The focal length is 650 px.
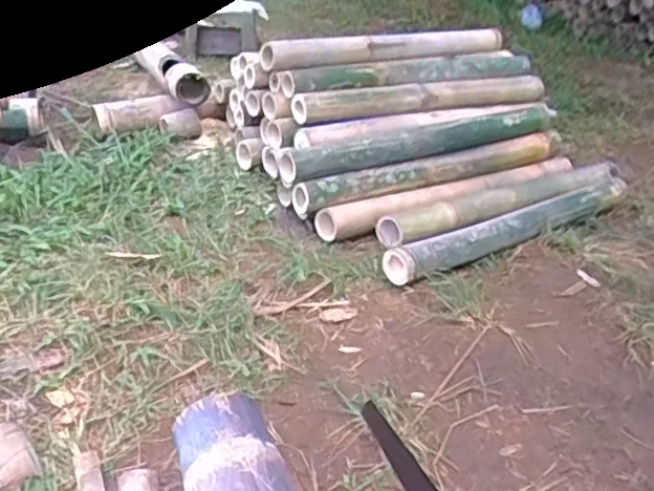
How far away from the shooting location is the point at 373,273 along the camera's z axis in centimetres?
122.2

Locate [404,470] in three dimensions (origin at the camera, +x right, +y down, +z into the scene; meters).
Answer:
(0.068, 0.199, 0.574)

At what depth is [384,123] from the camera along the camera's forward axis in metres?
1.517

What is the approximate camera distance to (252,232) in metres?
1.332

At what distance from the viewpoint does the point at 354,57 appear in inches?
63.04

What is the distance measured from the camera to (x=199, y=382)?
0.964 metres

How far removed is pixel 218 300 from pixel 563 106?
1557 mm

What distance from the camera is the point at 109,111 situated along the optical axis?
65.17 inches

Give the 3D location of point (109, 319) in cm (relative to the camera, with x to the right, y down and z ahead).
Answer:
(-35.6, 12.1, 104.2)

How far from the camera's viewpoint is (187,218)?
135.4cm

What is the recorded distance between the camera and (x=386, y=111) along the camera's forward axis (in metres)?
1.505

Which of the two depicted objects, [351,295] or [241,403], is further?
[351,295]

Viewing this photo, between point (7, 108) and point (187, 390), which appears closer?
point (187, 390)

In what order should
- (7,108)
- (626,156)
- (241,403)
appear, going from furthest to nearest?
(626,156) > (7,108) > (241,403)

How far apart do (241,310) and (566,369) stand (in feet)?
1.737

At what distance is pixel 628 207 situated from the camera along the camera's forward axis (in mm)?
1591

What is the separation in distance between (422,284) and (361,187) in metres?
0.303

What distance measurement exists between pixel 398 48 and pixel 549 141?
0.441 metres

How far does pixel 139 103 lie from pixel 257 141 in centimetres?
38.5

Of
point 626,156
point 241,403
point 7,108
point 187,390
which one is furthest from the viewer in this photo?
point 626,156

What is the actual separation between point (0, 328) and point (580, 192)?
121.0 cm

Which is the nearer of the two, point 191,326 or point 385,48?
point 191,326

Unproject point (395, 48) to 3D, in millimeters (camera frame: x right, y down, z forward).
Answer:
(172, -497, 1658)
